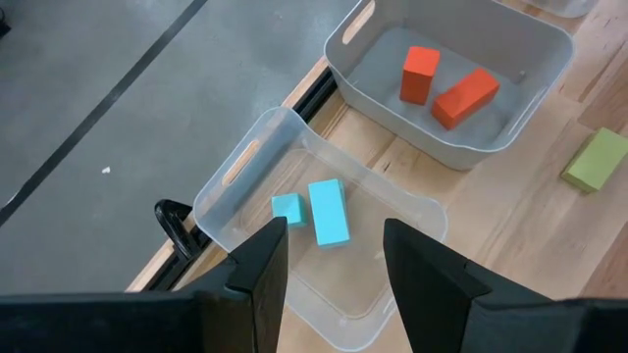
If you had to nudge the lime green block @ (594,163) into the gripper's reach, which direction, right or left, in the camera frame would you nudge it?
Left.
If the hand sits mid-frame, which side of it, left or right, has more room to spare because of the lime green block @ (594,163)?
Left.
